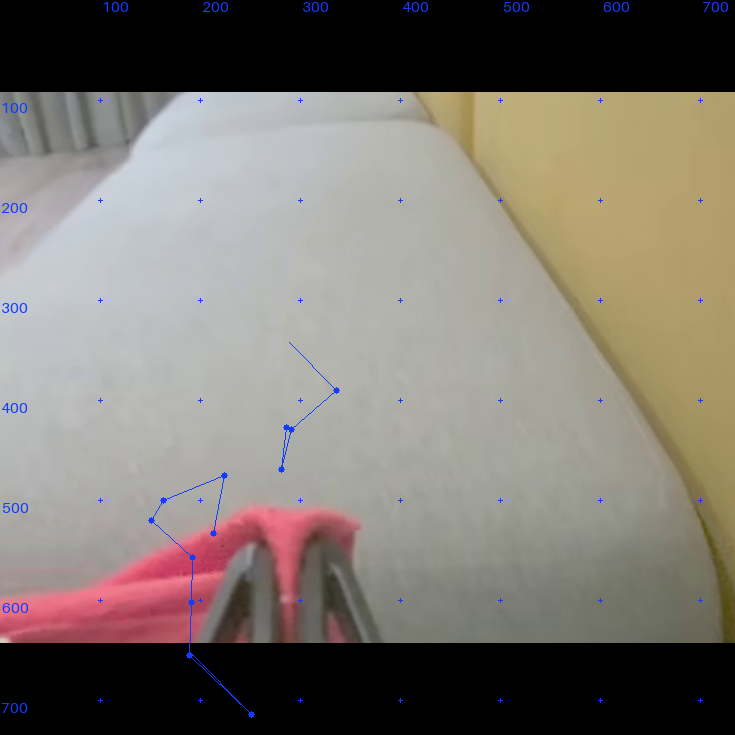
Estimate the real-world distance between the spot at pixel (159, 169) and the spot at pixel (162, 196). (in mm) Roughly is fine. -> 160
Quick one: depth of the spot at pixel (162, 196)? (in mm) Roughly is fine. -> 917
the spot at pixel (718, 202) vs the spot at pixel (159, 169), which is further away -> spot at pixel (159, 169)
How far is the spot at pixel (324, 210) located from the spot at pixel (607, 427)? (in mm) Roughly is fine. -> 443
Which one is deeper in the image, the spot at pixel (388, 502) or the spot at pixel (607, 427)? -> spot at pixel (607, 427)
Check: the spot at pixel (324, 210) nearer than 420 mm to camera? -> nope
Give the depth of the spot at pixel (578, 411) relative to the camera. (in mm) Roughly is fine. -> 470
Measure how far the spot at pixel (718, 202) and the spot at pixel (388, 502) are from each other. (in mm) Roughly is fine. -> 245
